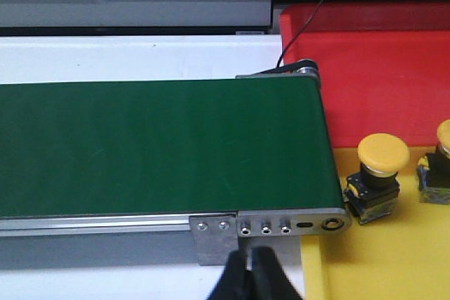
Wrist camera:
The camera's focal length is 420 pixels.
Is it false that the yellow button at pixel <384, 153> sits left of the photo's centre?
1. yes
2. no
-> 1
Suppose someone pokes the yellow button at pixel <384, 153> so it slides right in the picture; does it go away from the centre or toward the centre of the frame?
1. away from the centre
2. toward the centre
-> 1
